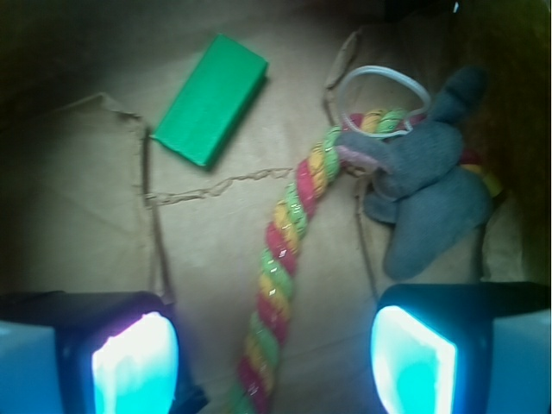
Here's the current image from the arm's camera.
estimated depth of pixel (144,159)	14.4 cm
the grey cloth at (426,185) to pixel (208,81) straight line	10.8 cm
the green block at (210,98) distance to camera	13.4 cm
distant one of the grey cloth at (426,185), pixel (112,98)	Pixel (112,98)
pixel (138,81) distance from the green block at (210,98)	4.5 cm
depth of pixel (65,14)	11.8 cm
